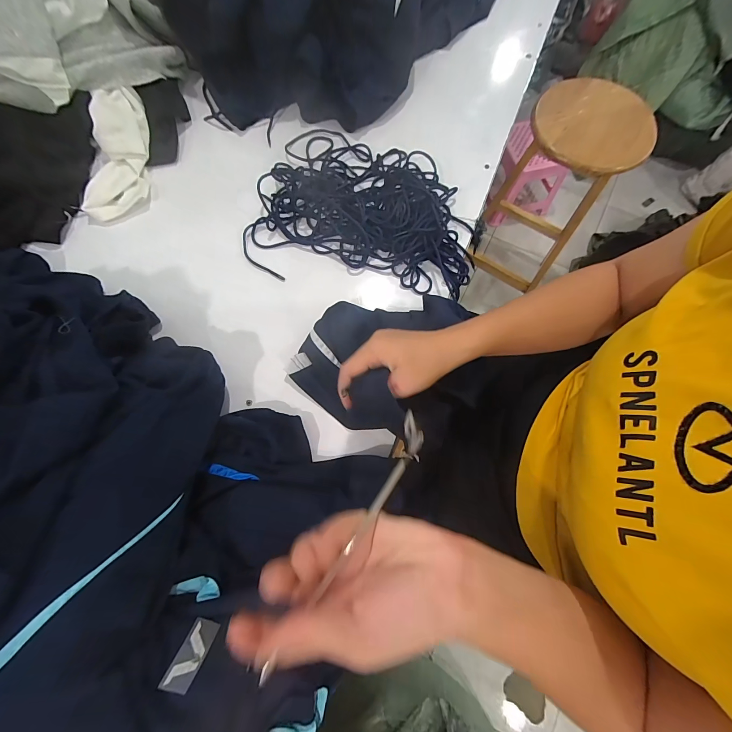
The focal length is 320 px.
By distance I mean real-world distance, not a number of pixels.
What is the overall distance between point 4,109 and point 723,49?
2.044m

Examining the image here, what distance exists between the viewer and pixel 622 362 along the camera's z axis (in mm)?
232

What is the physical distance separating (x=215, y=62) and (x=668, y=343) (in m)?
0.764

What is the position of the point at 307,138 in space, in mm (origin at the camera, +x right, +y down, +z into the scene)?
(-109, -422, 596)

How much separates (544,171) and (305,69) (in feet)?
3.494

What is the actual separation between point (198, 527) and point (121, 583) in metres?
0.084

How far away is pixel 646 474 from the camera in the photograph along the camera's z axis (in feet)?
0.648

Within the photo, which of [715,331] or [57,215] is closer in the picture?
[715,331]

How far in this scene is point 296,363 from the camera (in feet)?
1.528

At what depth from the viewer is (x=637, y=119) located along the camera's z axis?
2.506ft

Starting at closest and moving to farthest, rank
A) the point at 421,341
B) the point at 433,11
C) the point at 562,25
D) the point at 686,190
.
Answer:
the point at 421,341, the point at 433,11, the point at 562,25, the point at 686,190

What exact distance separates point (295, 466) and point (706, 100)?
2.051 meters

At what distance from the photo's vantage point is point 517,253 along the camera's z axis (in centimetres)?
139.9

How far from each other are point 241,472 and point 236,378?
14.0 cm

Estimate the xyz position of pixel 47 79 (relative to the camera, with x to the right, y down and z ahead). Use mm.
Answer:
(-464, -417, 468)

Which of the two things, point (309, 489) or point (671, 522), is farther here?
point (309, 489)

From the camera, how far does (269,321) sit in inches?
19.48

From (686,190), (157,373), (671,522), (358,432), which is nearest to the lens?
(671,522)

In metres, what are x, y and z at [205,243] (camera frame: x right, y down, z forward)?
(-0.264, -0.203, 0.528)

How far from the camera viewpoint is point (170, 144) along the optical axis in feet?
1.909

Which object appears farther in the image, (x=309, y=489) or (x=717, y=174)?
(x=717, y=174)

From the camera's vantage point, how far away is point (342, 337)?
0.430m

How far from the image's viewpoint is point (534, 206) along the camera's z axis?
4.659 feet
